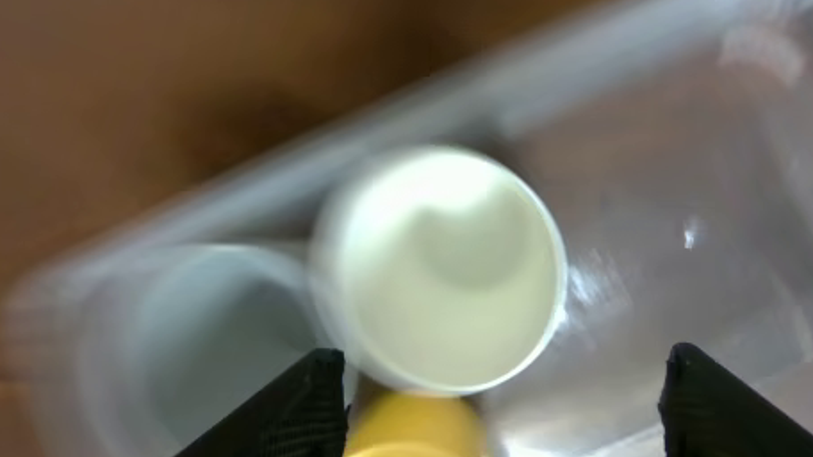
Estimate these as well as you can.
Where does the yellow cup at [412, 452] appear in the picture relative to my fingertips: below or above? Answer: Below.
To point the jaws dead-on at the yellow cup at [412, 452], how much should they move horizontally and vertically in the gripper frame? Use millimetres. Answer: Left by 26 mm; down by 99 mm.
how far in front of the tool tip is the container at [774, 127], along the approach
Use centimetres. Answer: Roughly 18.9 cm.
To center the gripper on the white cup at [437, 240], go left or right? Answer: Left.
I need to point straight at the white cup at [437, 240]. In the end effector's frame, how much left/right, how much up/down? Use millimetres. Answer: Left by 18 mm; down by 39 mm.
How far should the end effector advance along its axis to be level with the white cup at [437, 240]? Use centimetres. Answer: Roughly 10.0 cm.
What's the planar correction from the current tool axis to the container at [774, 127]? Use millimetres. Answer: Right by 136 mm; down by 32 mm.
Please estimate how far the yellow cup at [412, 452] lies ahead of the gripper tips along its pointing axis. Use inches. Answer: Roughly 2.4 in.
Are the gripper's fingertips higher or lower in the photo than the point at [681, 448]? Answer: Higher.
